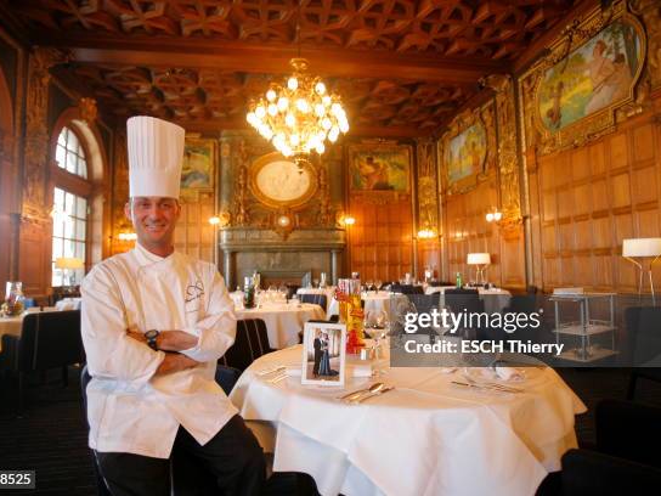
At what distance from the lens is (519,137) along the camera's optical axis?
8.77m

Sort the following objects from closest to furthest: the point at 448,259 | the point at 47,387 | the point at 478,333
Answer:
1. the point at 478,333
2. the point at 47,387
3. the point at 448,259

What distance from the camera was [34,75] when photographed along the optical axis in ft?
24.4

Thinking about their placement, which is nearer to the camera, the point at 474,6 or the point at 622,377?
the point at 622,377

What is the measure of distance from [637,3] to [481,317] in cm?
557

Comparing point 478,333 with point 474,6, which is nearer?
point 478,333

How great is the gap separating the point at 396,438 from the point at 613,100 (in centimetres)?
718

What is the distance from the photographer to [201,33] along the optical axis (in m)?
7.88

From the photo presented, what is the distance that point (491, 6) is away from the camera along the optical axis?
708 centimetres

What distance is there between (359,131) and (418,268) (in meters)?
4.75

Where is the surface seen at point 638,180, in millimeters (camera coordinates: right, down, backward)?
(4499, -985, -6006)

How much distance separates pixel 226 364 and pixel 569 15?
817cm

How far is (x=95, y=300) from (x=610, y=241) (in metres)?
7.29

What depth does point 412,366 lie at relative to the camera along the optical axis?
188 cm

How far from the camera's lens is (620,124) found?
627cm

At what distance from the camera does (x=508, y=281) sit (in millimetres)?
9153

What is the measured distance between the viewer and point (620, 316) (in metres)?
6.22

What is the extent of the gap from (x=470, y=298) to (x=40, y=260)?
7838 mm

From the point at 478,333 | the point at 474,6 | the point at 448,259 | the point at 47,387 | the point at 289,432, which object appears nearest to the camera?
the point at 289,432

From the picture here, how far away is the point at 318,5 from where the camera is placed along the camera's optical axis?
281 inches

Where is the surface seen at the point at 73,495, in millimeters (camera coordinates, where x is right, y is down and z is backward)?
(-1561, 1501, -2431)

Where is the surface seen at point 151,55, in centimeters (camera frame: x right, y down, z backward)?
(-357, -383, -800)

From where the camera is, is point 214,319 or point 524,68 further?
point 524,68
